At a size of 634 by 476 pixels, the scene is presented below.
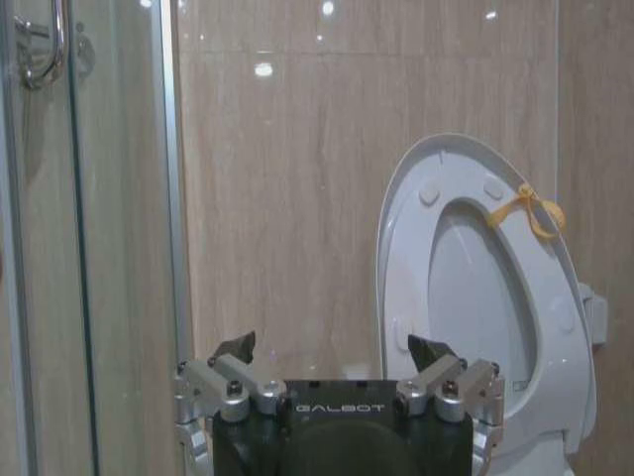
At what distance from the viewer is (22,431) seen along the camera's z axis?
12.76 inches

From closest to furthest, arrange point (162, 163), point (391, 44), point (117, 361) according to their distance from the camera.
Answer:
point (117, 361) < point (162, 163) < point (391, 44)

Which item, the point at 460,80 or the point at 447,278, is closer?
the point at 447,278

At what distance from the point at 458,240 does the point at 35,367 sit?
0.638m

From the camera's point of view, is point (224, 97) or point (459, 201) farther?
point (224, 97)

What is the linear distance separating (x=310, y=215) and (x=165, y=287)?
0.350 meters

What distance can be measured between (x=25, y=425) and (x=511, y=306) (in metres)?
0.716

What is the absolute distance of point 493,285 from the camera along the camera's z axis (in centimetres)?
60.2

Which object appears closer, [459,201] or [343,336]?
[459,201]

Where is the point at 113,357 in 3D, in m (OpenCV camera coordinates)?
(-0.314, 0.132, 0.492)

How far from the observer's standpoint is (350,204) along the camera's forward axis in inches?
32.11

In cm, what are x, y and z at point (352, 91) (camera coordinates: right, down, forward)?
(8.8, -28.8, 81.2)

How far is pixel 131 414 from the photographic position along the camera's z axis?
530 millimetres

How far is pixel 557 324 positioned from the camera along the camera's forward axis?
1.767 ft

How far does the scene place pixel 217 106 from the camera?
0.769m

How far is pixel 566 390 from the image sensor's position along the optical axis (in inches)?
20.43

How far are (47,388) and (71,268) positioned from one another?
4.15 inches

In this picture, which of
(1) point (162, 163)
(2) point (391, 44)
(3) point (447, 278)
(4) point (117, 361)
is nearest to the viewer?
(4) point (117, 361)

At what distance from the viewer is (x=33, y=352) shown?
344 mm

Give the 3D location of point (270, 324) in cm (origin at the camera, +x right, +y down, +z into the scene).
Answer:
(-11.3, 14.8, 77.8)

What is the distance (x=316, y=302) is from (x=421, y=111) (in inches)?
18.24

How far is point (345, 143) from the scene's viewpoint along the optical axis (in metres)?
0.812

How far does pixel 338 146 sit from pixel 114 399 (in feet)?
1.984
